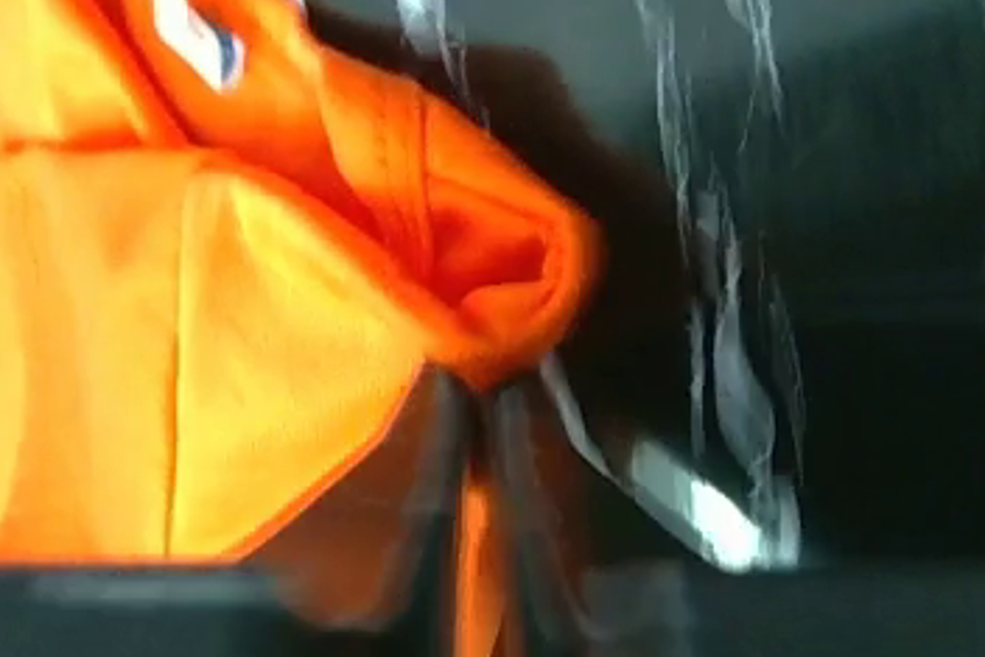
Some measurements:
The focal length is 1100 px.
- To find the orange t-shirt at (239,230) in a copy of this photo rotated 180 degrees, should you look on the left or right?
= right
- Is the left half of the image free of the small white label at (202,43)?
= no
